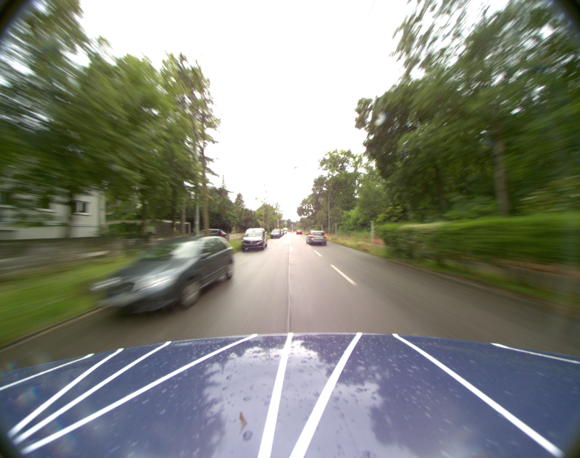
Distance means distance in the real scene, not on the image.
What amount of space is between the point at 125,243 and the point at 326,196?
5602 centimetres

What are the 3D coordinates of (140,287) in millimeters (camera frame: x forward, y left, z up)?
(3648, 2691, -1009)

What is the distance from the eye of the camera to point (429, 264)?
334 inches

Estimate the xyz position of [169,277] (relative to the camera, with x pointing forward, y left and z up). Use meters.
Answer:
(3.97, 2.37, -0.91)

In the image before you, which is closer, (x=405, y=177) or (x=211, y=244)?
(x=211, y=244)

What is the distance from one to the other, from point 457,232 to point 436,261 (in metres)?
1.37

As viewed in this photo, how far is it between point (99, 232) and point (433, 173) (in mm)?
30014

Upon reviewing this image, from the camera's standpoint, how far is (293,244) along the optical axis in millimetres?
21355

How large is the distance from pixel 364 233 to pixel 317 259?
60.2ft

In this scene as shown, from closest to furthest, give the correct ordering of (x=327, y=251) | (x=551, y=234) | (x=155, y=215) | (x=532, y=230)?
(x=551, y=234) → (x=532, y=230) → (x=327, y=251) → (x=155, y=215)

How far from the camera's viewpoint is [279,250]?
1629 cm

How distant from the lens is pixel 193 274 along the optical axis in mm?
4439

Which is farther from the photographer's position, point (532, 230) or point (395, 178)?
point (395, 178)

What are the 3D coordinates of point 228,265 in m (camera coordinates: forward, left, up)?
(6.83, 2.09, -1.16)

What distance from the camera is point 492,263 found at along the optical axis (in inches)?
199

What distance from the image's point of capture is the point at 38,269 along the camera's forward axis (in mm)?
6759

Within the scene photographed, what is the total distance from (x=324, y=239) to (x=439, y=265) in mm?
11259

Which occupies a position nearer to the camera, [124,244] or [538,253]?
[538,253]

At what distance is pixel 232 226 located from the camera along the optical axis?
2807cm

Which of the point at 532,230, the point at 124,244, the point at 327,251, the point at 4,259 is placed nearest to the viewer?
the point at 532,230

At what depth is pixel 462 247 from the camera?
5904 millimetres

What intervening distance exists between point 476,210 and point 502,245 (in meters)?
9.22

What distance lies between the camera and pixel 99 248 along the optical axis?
8.91 m
